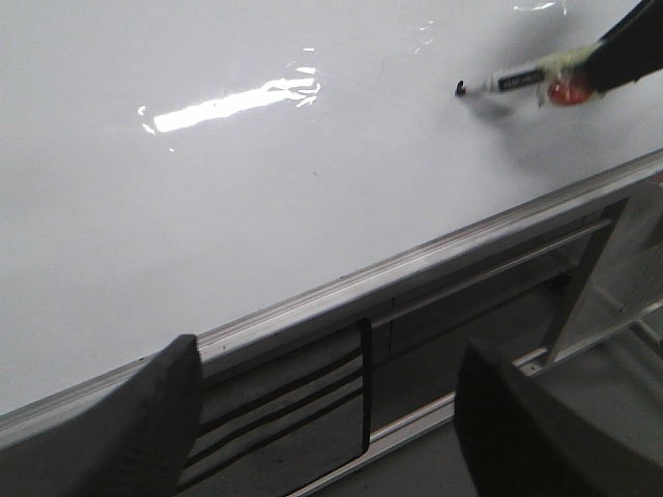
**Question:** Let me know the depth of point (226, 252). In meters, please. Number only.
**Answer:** 0.32

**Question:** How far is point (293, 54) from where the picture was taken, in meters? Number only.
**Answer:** 0.31

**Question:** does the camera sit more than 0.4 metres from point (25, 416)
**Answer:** No.

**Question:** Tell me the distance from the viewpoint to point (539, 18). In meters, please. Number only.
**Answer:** 0.37

